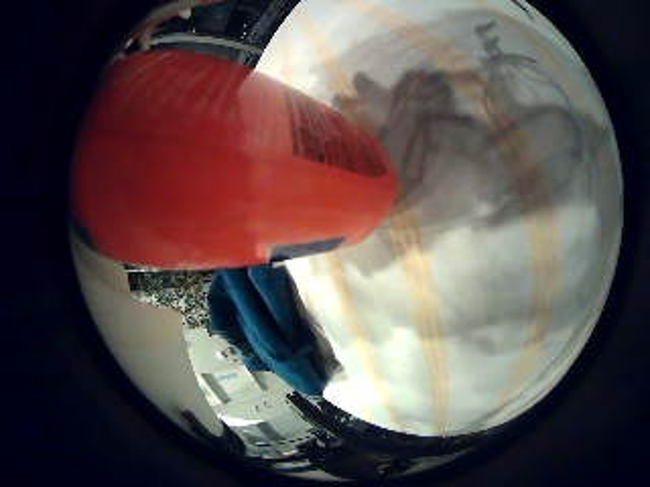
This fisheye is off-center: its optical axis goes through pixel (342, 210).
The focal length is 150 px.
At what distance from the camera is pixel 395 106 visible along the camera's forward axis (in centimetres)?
7.8

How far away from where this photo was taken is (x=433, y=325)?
0.062 metres

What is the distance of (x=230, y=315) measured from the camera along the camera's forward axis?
0.157 metres

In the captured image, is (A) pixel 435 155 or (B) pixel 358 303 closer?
(A) pixel 435 155

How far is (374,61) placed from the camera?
0.085 metres

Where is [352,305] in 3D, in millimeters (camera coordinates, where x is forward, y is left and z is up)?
(102, -5, -80)

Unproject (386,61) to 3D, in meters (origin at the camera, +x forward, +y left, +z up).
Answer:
(0.078, -0.027, 0.091)

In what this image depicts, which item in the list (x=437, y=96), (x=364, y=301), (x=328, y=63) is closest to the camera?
(x=437, y=96)

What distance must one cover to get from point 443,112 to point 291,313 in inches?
8.71

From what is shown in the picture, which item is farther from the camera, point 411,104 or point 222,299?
point 222,299

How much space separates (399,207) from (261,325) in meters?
0.179

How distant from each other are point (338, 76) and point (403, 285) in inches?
6.32

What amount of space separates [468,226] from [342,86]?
0.127 metres

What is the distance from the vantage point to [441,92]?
0.059m

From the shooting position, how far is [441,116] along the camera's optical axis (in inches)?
2.42

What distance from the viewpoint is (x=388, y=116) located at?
0.081m

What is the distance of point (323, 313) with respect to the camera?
0.125 meters

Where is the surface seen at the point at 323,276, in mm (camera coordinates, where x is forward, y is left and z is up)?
(122, 19, -67)

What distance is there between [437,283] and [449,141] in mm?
69

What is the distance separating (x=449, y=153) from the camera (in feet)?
0.200

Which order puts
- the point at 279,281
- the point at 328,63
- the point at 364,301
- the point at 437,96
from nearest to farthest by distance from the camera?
the point at 437,96
the point at 364,301
the point at 328,63
the point at 279,281

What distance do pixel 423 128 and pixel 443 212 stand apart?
4.2 cm

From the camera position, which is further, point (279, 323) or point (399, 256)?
point (279, 323)
